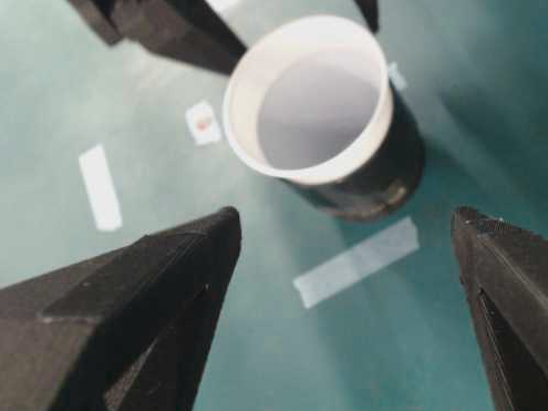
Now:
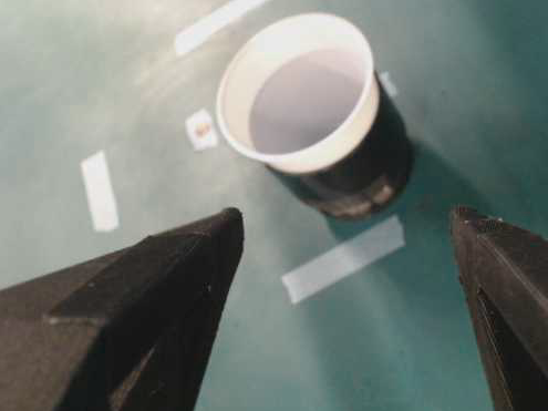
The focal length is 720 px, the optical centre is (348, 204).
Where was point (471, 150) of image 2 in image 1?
[484, 148]
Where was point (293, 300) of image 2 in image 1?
[306, 305]
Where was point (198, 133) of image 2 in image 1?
[200, 127]
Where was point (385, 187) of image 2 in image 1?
[400, 189]
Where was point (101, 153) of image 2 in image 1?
[99, 147]
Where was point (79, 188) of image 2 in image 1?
[78, 184]
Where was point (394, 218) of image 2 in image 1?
[407, 220]
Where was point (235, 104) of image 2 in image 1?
[243, 111]
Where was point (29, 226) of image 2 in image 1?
[28, 223]
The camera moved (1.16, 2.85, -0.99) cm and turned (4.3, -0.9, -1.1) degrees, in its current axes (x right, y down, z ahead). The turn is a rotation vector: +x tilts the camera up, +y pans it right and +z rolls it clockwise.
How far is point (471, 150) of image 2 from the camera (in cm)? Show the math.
Match in image 1: (484, 148)
Lens distortion: small
Corrected for the turn = (484, 148) rotated by (-4.3, 0.9, 1.1) degrees = (496, 205)
Shift in y = 205 - 150 = 55 px
Pixels from centre = 205 - 204 = 1 px
Depth = (focal length * move down - pixels from centre * move ahead) / shift = (720 * 2.85 - 1 * (-0.99)) / 55 = (2052 - (-0.99)) / 55 = 2052.99 / 55 = 37.3 cm
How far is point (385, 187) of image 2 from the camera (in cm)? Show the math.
Match in image 1: (400, 189)
Lens distortion: small
Corrected for the turn = (400, 189) rotated by (-4.3, 0.9, 1.1) degrees = (411, 244)
Shift in y = 244 - 187 = 57 px
Pixels from centre = 244 - 204 = 40 px
Depth = (focal length * move down - pixels from centre * move ahead) / shift = (720 * 2.85 - 40 * (-0.99)) / 57 = (2052 - (-39.6)) / 57 = 2091.6 / 57 = 36.7 cm
